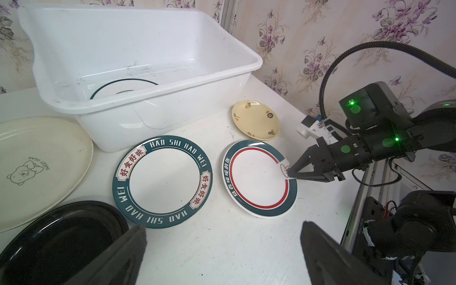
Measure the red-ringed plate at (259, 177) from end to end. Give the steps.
Real size ≈ 18.0 cm
Endpoints: (241, 141), (276, 216)
Size in the image = √((276 − 241)² + (216 − 141)²) = 83 px
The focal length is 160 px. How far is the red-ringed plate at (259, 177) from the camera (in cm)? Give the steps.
Depth = focal length × real size / size in the image = 160 × 18.0 / 83 = 34.7 cm
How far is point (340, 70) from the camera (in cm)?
52.7
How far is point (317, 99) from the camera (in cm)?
61.2
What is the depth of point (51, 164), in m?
0.289
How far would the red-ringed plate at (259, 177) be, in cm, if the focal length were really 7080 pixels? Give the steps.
Depth = focal length × real size / size in the image = 7080 × 18.0 / 83 = 1535.4 cm
